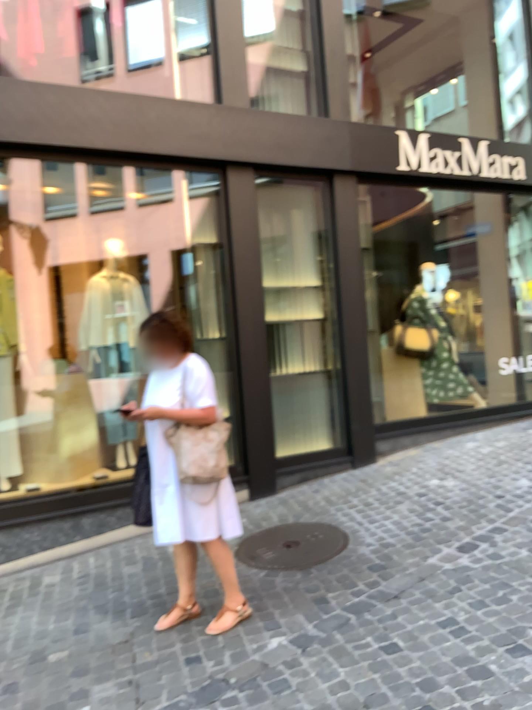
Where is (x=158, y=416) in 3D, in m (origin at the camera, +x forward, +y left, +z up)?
(2.93, 0.53, -0.31)

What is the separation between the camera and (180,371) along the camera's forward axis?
2963 mm

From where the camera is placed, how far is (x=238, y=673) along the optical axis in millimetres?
2584

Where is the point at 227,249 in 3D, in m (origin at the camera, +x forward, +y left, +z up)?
(4.99, 0.33, 0.86)

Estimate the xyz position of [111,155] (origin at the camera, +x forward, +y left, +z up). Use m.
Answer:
(4.53, 1.18, 1.49)

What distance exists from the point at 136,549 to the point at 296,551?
1.14 metres

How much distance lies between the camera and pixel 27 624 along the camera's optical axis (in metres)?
3.30

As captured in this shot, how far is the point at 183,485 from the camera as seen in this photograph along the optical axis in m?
2.90

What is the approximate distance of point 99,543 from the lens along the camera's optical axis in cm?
429

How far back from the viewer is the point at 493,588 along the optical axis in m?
2.91

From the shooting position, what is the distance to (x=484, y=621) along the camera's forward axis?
262cm

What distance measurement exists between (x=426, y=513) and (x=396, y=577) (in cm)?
96

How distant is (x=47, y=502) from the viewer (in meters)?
4.22

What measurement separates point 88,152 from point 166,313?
1.99 meters

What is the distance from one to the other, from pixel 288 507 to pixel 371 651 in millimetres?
2062

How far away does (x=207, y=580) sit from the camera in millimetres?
3434

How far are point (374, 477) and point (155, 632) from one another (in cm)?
250
